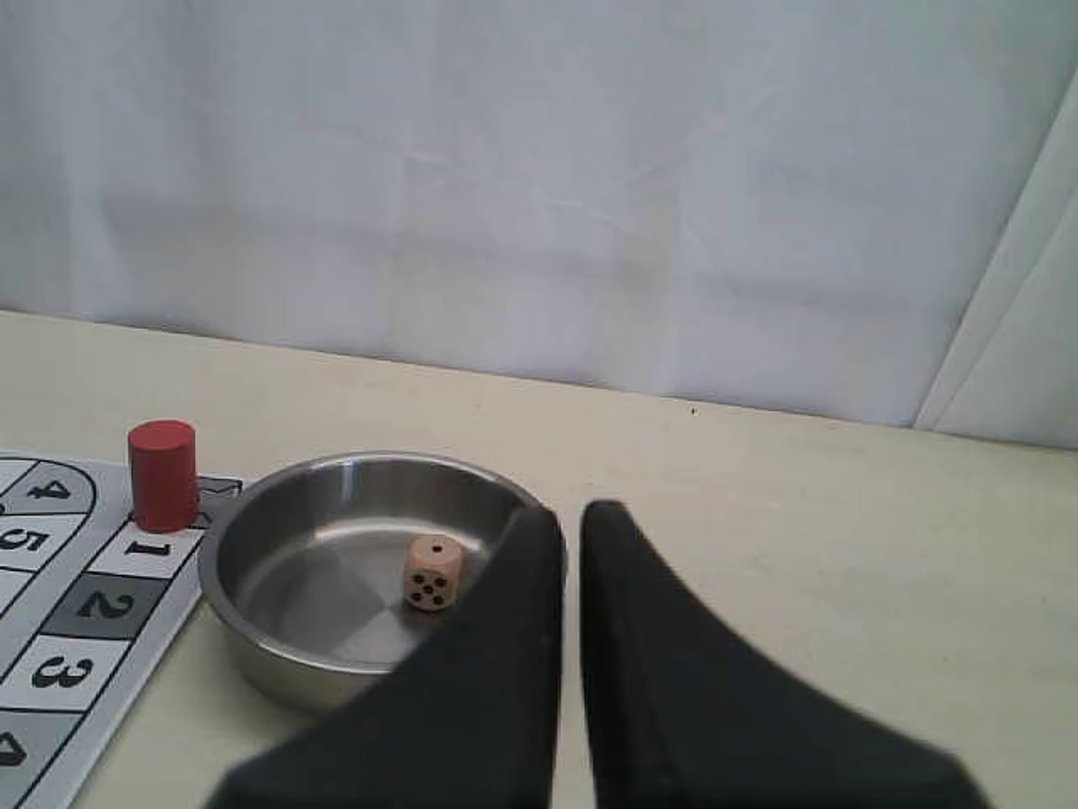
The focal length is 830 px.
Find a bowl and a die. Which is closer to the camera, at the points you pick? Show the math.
Bowl: pixel (285, 666), depth ≈ 34.1 cm
Die: pixel (433, 570), depth ≈ 42.6 cm
Depths: 34.1 < 42.6
Answer: bowl
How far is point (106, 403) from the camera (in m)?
0.601
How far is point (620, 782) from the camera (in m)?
0.077
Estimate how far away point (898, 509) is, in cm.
60.2
